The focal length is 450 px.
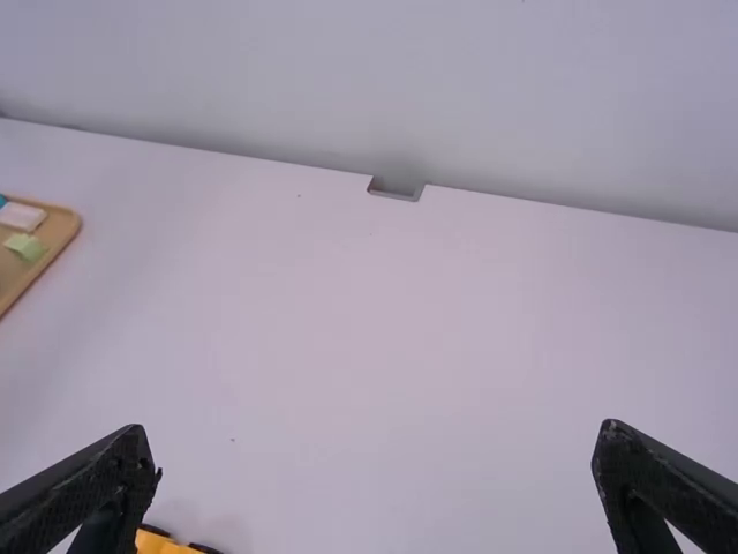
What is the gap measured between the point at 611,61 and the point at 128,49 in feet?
1.82

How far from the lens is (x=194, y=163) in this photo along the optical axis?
613 millimetres

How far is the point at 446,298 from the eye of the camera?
439mm

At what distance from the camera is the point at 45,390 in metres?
0.43

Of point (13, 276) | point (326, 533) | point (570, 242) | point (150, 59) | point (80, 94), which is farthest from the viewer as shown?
point (80, 94)

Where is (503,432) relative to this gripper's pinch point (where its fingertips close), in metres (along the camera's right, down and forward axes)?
(0.105, 0.085, 0.265)

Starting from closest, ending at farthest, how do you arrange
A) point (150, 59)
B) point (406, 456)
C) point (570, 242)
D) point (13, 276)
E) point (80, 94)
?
point (406, 456) → point (570, 242) → point (13, 276) → point (150, 59) → point (80, 94)

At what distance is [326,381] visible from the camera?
0.40 m

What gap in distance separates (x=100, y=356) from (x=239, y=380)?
15.4 centimetres

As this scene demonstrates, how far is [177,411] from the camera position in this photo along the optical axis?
1.326 feet

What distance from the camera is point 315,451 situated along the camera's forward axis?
0.37m

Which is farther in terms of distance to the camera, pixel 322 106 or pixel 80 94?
pixel 80 94

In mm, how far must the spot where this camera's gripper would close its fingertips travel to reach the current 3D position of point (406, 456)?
284

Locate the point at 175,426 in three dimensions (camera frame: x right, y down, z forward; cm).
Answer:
(-17.2, 12.7, 39.6)

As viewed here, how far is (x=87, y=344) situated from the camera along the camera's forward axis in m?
0.46

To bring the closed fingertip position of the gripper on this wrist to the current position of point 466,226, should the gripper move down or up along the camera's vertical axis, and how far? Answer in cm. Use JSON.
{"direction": "up", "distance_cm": 9.5}

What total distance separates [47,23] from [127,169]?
7.84 inches

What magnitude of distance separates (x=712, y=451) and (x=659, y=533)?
13.08 inches

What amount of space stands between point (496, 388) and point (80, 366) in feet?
1.31

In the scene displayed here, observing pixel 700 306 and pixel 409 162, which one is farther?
pixel 409 162

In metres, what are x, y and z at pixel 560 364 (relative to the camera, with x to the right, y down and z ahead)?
(0.163, 0.070, 0.386)

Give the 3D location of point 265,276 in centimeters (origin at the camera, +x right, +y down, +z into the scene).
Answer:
(-11.1, -0.6, 48.2)

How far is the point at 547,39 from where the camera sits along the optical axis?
39.1 centimetres

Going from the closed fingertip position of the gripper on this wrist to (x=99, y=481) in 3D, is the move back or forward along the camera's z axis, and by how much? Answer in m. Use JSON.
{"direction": "back", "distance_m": 0.017}

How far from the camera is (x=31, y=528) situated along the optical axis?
6.3 centimetres

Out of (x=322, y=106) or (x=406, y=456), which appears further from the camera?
(x=322, y=106)

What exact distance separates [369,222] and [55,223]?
0.40 metres
